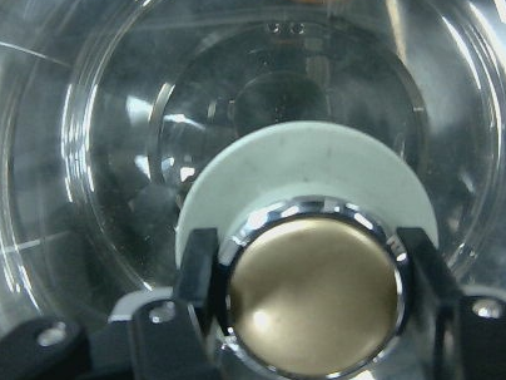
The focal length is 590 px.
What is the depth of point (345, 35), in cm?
18.6
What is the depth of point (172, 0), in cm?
18.1
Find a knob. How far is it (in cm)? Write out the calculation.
Location: (317, 295)
Edges: (251, 239), (377, 353)
Size in pixels = √((377 − 251)² + (353 − 239)²) = 170 px
Actual size ≈ 3.6 cm
Distance from the camera = focal length × actual size ÷ size in pixels = 590 × 3.6 ÷ 170 = 12.5 cm
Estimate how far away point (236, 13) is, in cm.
18.5
